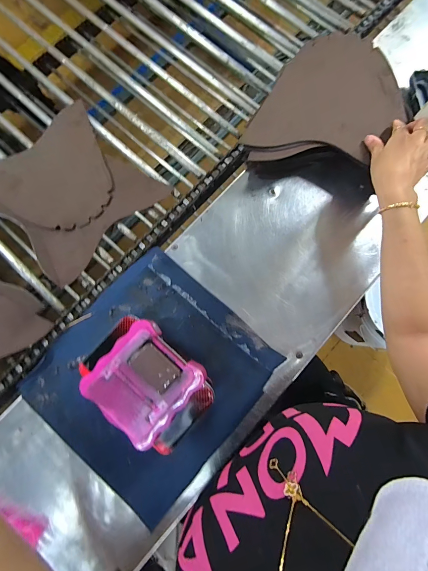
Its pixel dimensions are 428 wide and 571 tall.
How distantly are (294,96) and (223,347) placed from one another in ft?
1.60

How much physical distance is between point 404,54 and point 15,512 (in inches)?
41.72

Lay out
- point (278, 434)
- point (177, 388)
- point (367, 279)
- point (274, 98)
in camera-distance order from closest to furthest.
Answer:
1. point (278, 434)
2. point (177, 388)
3. point (367, 279)
4. point (274, 98)

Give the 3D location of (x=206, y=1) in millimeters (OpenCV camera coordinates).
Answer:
(-17, -623, 643)

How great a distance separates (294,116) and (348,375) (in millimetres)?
995

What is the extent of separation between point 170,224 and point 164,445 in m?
0.35

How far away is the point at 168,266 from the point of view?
494 mm

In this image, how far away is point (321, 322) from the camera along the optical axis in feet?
1.57

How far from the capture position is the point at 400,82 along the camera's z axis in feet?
1.92

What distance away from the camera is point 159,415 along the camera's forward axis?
1.077 feet

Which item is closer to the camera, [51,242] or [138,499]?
[138,499]

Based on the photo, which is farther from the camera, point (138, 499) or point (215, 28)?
point (215, 28)

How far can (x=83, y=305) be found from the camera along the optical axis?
50.1cm

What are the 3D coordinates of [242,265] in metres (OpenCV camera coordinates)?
(0.048, -0.034, 0.497)

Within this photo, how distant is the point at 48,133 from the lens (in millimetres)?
565

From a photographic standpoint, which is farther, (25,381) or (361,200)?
(361,200)

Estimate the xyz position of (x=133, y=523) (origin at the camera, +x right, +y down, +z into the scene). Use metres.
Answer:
(-0.113, 0.334, 0.411)

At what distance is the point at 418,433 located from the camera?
8.93 inches

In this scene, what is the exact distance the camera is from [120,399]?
33.0 cm

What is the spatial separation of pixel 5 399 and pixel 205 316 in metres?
0.35

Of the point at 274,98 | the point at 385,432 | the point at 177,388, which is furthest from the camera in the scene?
the point at 274,98

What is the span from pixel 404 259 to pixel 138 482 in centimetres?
49.1

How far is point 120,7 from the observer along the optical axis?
639 mm
